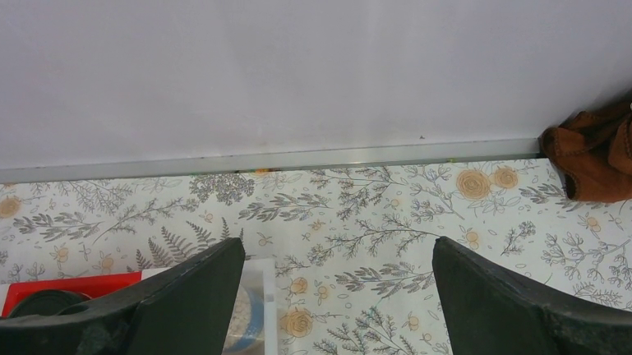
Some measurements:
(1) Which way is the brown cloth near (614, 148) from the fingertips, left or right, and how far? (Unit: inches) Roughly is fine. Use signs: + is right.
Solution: +12
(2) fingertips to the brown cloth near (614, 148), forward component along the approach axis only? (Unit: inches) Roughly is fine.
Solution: 8
